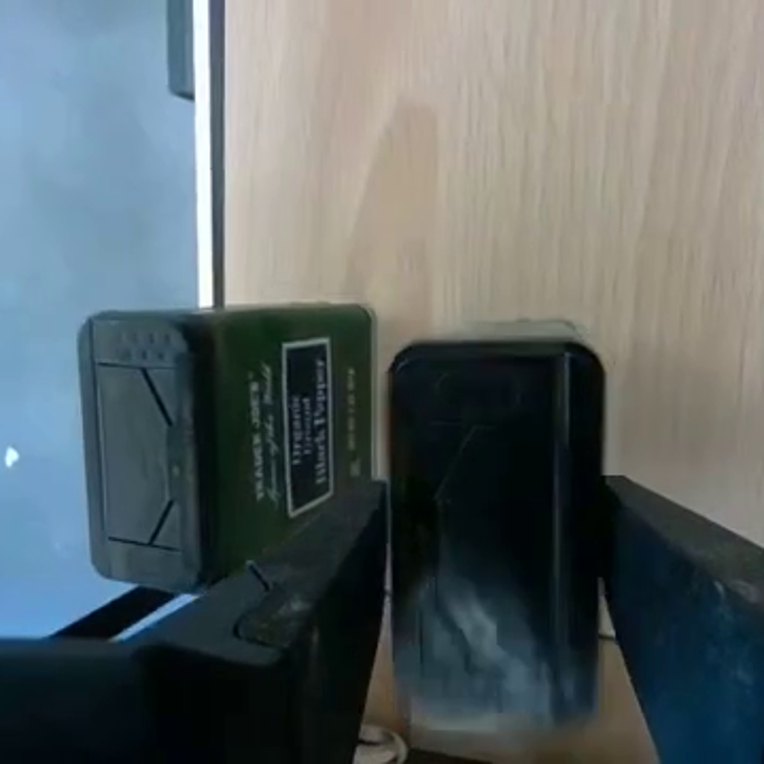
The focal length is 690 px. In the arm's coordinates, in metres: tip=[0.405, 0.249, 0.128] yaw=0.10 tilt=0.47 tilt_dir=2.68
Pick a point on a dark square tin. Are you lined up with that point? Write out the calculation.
Dark square tin: at (495, 499)
Spot straight below the gripper: (497, 507)
Offset right in the image ≈ 0.003 m
Offset up in the image ≈ 0.005 m
Image right, in the arm's axes = (cos(yaw), sin(yaw)) = (cos(0.10), sin(0.10)) = (0.995, 0.100)
Image up, in the arm's axes = (-sin(yaw), cos(yaw)) = (-0.100, 0.995)
Move = offset right * image right + offset up * image up = 0.003 * (0.995, 0.100) + 0.005 * (-0.100, 0.995) = (0.002, 0.005) m
New position = tip + move = (0.405, 0.249) + (0.002, 0.005) = (0.407, 0.254) m
Length of the move = sqrt(0.002^2 + 0.005^2) = 0.005 m
Lined up (within 0.02 m)? 0.005 < 0.02, so yes
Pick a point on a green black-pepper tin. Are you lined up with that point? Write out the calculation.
Green black-pepper tin: at (228, 442)
Spot straight below the gripper: (497, 507)
Offset right in the image ≈ -0.059 m
Offset up in the image ≈ 0.005 m
Image right, in the arm's axes = (cos(yaw), sin(yaw)) = (cos(0.10), sin(0.10)) = (0.995, 0.100)
Image up, in the arm's axes = (-sin(yaw), cos(yaw)) = (-0.100, 0.995)
Move = offset right * image right + offset up * image up = -0.059 * (0.995, 0.100) + 0.005 * (-0.100, 0.995) = (-0.059, -0.001) m
New position = tip + move = (0.405, 0.249) + (-0.059, -0.001) = (0.346, 0.248) m
Length of the move = sqrt((-0.059)^2 + (-0.001)^2) = 0.059 m
Lined up (within 0.02 m)? 0.059 >= 0.02, so no
